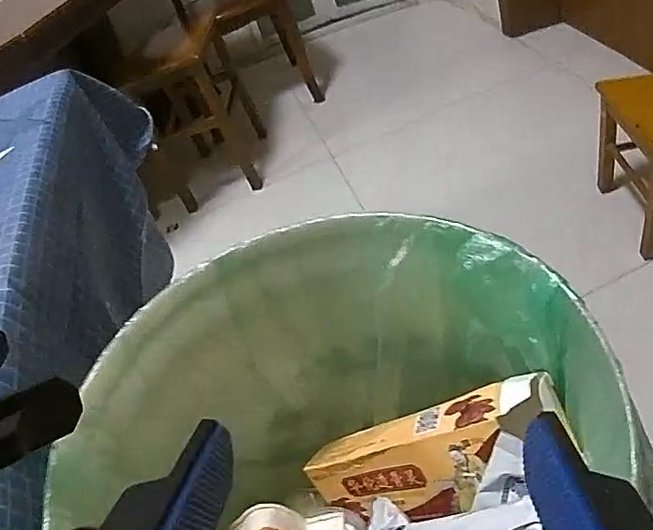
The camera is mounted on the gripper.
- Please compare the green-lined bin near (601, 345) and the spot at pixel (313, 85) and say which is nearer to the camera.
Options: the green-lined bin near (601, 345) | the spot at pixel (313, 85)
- the green-lined bin near (601, 345)
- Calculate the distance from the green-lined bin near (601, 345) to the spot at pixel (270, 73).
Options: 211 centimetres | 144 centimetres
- 211 centimetres
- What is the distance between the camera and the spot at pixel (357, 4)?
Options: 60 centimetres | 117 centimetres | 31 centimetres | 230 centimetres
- 230 centimetres
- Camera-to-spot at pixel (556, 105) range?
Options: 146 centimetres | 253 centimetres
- 146 centimetres
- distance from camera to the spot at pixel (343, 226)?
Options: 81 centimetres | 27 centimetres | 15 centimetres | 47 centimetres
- 27 centimetres
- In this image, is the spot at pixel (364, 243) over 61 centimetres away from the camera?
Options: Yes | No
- No
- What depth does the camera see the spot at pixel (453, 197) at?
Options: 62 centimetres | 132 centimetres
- 132 centimetres
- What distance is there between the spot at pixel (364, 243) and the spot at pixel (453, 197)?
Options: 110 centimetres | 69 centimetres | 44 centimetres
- 110 centimetres
